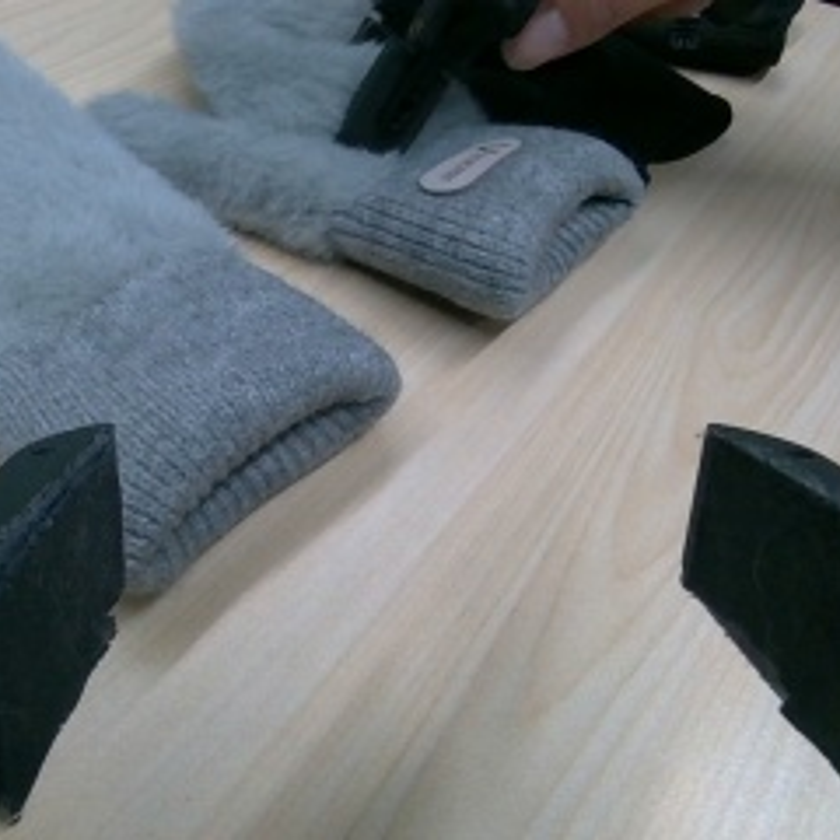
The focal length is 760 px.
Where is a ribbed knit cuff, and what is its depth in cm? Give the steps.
Pixel: (232, 379)
Edges: (102, 302), (259, 503)
Size in the image = sqrt((259 - 102)^2 + (503 - 302)^2) = 255 px
Actual size: about 6.0 cm
Depth = focal length * actual size / size in the image = 760 * 6.0 / 255 = 17.9 cm
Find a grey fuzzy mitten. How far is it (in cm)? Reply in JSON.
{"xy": [26, 288], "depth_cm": 18.5}
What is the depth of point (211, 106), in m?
0.267
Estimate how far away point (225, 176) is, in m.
0.240
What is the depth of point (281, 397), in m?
0.163
